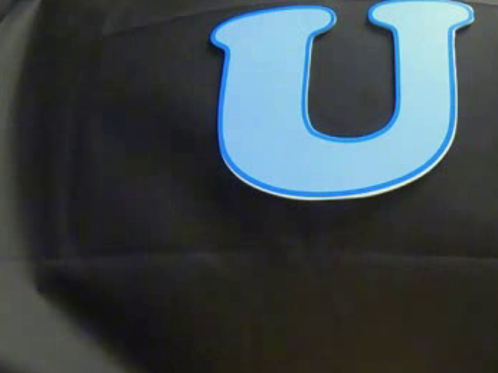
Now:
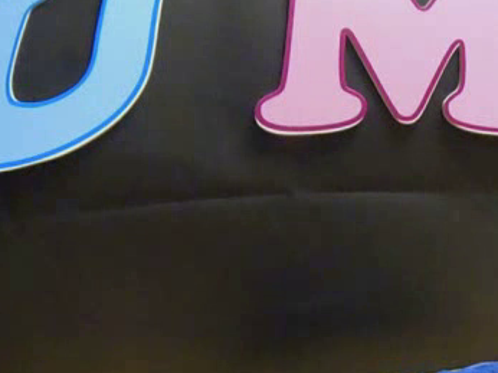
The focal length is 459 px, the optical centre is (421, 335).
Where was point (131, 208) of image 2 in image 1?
[431, 255]
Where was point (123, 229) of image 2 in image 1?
[419, 274]
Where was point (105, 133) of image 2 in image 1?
[414, 181]
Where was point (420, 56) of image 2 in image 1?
out of view
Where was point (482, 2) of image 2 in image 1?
out of view
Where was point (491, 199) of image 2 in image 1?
out of view
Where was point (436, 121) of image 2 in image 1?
out of view
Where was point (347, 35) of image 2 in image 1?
out of view
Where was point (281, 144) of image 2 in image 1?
out of view
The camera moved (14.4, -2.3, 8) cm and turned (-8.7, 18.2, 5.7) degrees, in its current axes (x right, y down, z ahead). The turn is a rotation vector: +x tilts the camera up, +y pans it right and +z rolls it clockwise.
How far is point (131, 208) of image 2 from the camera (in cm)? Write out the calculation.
Match in image 1: (431, 255)
Lens distortion: too large to triangulate
Estimated depth ≈ 40.7 cm
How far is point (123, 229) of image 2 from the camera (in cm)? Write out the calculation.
Match in image 1: (419, 274)
Lens distortion: too large to triangulate
Estimated depth ≈ 41.3 cm
